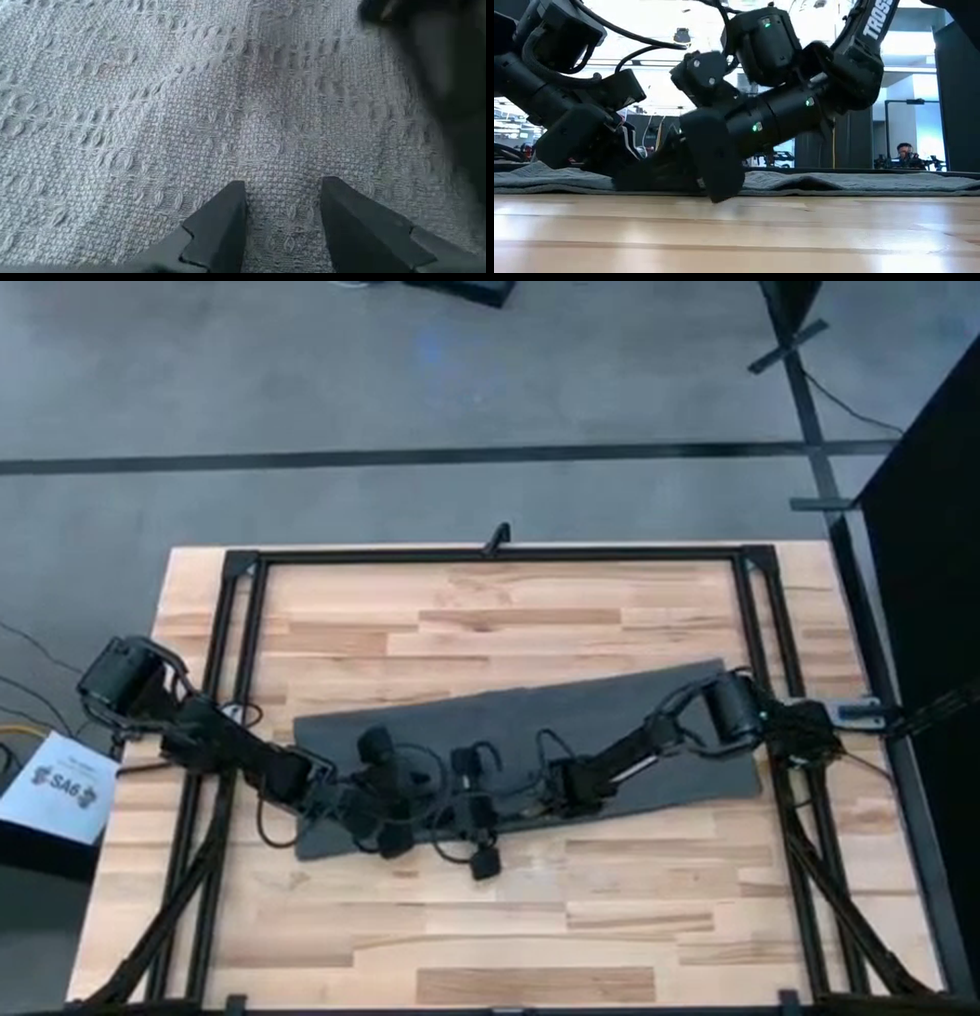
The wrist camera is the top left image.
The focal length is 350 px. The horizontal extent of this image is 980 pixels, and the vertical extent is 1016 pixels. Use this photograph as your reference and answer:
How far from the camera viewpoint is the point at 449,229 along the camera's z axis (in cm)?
9.9

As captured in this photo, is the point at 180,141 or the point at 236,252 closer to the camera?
the point at 236,252

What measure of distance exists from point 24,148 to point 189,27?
0.234 feet

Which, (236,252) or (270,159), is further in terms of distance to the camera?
(270,159)

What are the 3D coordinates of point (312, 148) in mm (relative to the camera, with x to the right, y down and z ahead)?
(22, 4, 111)

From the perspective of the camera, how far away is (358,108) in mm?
119

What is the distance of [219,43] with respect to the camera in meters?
0.13

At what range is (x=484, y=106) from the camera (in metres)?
0.09

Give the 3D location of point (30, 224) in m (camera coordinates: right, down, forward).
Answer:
(-0.061, 0.025, 0.101)

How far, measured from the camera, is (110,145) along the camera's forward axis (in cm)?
11.3

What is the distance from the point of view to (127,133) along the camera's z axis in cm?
11.4

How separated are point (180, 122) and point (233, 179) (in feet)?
0.09

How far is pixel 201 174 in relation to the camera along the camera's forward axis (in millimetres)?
107

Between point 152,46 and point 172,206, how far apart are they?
63mm

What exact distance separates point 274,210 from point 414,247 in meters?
0.04

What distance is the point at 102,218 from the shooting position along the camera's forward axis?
0.10 m

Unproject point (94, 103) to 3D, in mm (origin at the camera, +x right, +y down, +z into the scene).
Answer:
(-50, -11, 120)

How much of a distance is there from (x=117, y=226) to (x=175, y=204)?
0.02 m

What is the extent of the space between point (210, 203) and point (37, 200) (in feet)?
0.18

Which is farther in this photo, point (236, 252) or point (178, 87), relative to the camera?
point (178, 87)

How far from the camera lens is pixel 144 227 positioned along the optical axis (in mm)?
100
